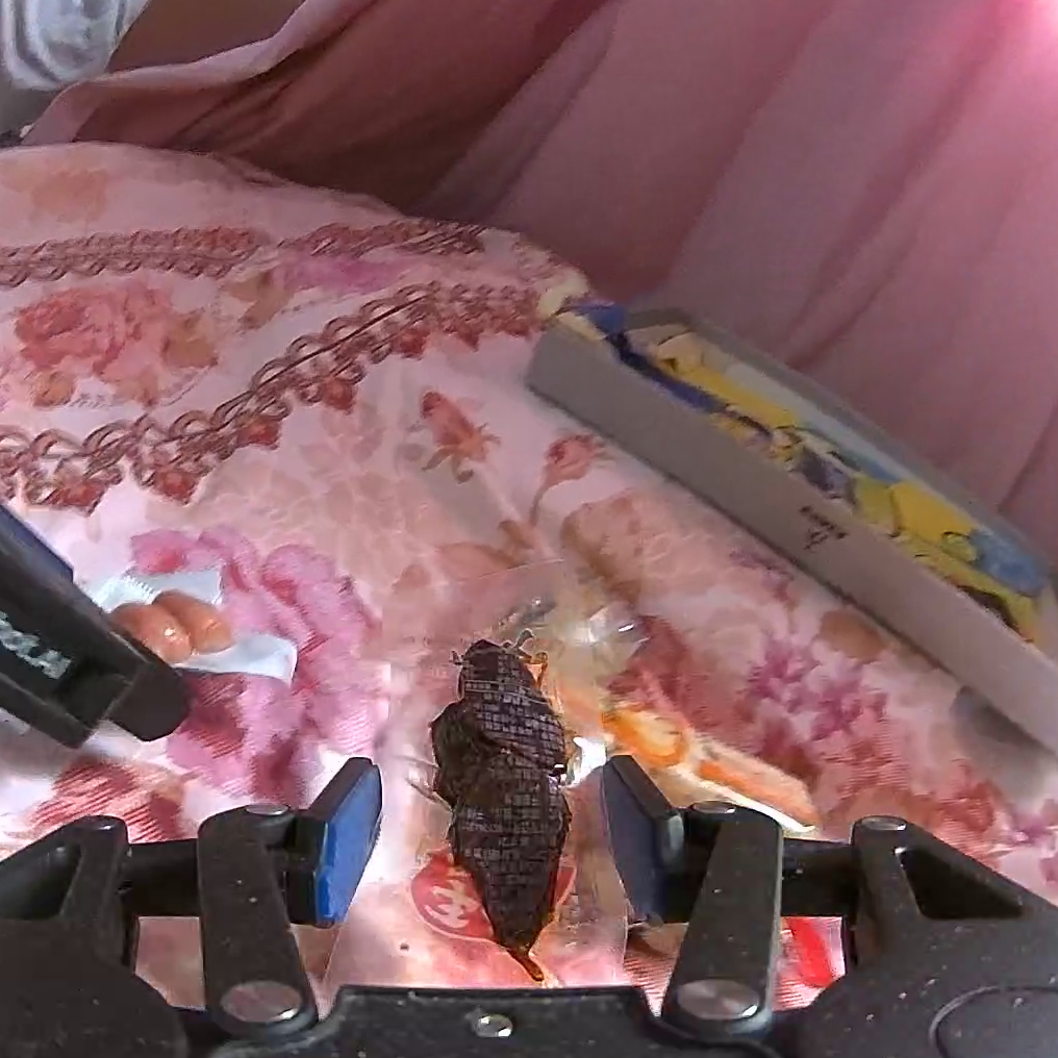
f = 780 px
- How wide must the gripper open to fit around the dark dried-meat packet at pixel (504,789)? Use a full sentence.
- Side to side, the width of the dark dried-meat packet at pixel (504,789) is about 2.2 cm.
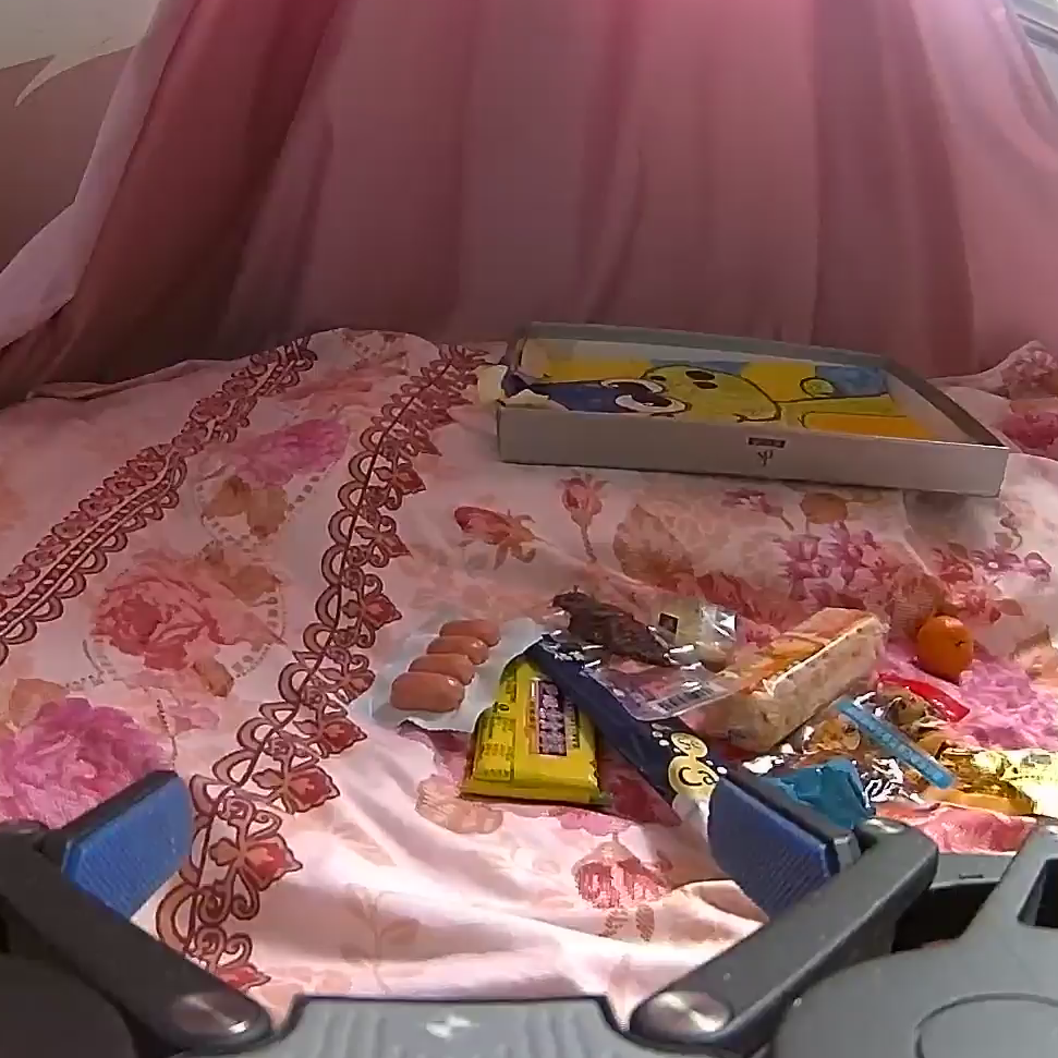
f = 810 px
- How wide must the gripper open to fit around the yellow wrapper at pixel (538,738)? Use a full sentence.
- Side to side, the width of the yellow wrapper at pixel (538,738) is about 5.1 cm.
